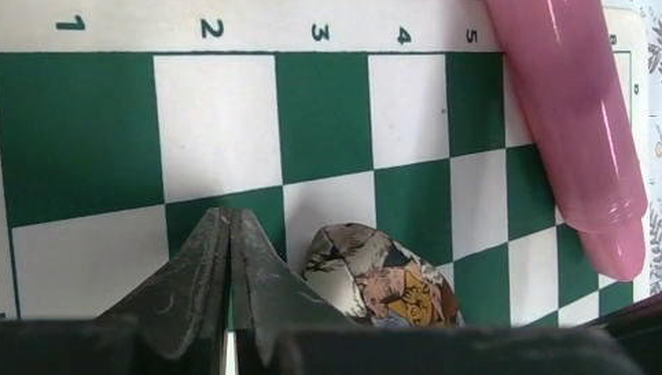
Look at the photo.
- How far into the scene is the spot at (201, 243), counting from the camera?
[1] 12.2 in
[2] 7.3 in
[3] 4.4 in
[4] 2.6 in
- 3
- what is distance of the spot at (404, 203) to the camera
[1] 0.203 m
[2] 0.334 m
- 1
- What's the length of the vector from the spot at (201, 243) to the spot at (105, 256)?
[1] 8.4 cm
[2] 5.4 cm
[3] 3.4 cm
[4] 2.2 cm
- 3
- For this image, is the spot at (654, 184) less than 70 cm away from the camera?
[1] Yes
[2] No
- 1
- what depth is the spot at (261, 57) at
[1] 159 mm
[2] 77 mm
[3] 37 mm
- 1
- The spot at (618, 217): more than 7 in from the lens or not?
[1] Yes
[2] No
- 1
